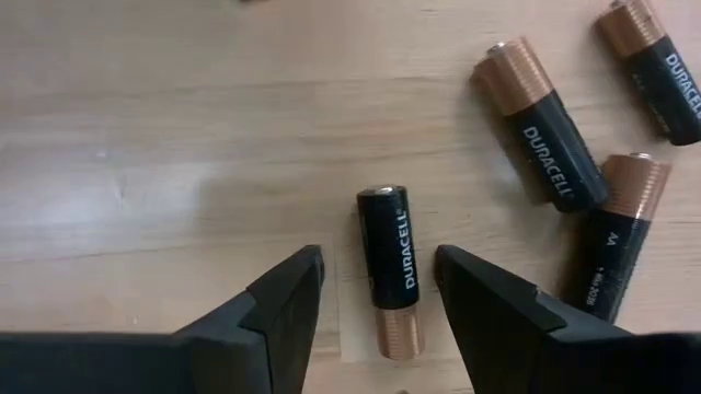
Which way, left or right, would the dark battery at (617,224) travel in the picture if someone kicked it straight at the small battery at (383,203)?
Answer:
Left.
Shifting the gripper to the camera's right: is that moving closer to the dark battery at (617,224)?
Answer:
Yes.
